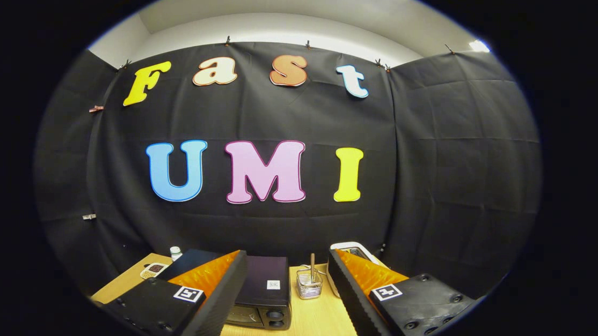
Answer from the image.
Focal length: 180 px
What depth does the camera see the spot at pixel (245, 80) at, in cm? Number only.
74.8

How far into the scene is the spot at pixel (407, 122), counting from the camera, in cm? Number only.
94.1

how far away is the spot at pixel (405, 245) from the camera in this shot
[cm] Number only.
85.4

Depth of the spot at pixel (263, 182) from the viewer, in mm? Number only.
769

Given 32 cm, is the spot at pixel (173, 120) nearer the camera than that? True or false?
false

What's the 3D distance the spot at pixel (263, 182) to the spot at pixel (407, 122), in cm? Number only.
96.3

